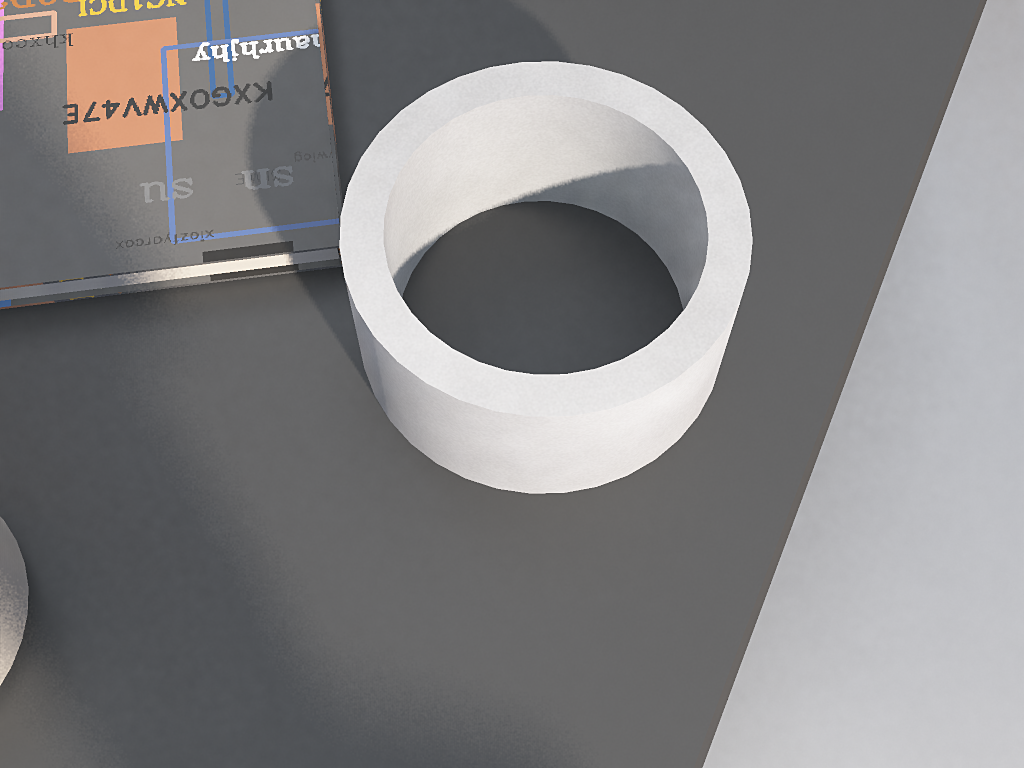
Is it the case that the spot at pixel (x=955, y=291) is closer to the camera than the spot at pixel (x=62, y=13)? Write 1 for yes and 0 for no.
0
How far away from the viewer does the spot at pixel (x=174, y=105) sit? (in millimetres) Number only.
384
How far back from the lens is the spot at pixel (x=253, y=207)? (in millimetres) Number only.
371
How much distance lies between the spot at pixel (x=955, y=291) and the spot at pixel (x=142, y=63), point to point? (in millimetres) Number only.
821
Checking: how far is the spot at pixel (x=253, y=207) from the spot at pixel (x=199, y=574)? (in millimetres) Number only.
99
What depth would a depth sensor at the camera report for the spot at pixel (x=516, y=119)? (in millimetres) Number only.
350
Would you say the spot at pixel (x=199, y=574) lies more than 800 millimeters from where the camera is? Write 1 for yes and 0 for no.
0
